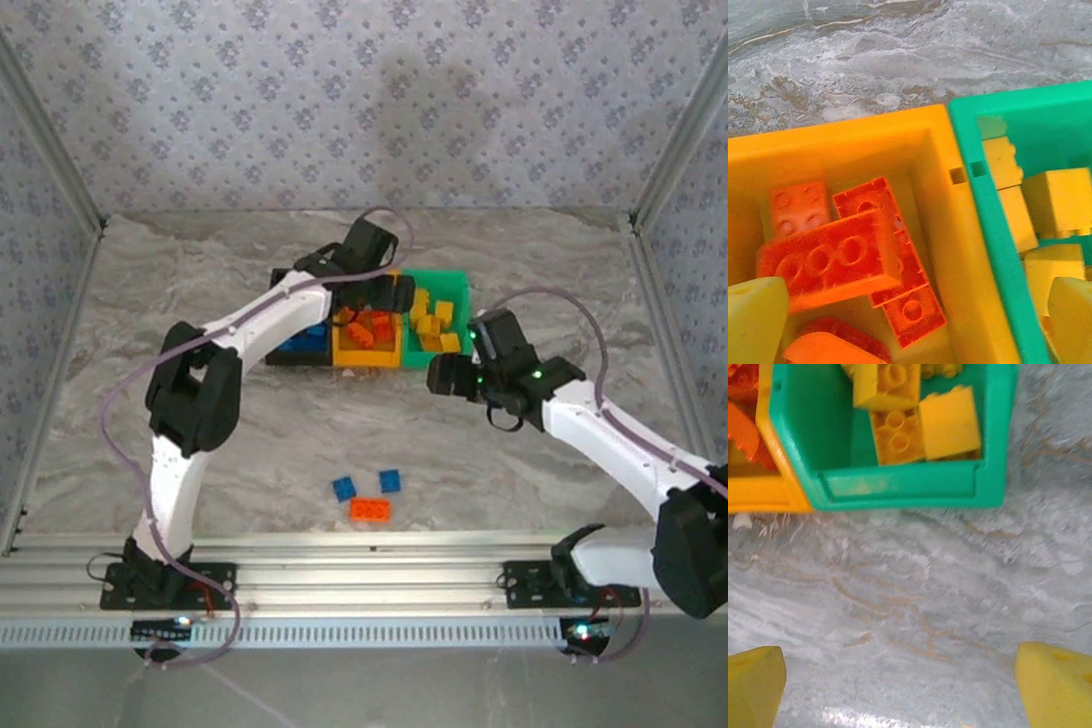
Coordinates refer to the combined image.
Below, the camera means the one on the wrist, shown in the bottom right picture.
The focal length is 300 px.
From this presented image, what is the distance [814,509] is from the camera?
7.70 inches

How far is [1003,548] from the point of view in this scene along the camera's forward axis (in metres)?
0.19

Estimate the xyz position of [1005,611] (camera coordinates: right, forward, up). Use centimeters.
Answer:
(5.9, 18.8, -4.1)

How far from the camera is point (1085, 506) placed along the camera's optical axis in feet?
0.59

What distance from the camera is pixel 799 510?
0.655ft

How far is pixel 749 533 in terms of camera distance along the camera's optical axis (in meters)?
0.25

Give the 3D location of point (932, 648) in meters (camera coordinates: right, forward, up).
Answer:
(0.015, 0.198, -0.069)

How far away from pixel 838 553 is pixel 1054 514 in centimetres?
15.1

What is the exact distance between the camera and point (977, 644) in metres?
0.19

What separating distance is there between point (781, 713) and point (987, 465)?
0.23 m

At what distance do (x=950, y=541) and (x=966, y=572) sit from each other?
0.076 ft

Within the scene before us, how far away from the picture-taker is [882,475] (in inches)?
6.67

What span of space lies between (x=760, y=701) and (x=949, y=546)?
147 mm

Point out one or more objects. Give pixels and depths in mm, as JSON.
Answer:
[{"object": "green bin", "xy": [903, 487], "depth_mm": 172}]

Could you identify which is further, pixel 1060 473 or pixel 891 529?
pixel 891 529

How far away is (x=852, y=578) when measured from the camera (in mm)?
218

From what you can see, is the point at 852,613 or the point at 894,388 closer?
the point at 894,388

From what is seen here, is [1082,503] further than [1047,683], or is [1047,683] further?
[1082,503]
